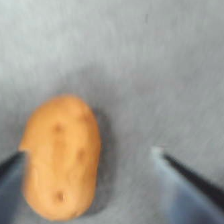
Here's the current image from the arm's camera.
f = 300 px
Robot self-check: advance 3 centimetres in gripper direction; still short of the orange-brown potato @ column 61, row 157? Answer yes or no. Yes
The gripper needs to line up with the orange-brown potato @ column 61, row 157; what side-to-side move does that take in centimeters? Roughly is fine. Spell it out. Left two centimetres
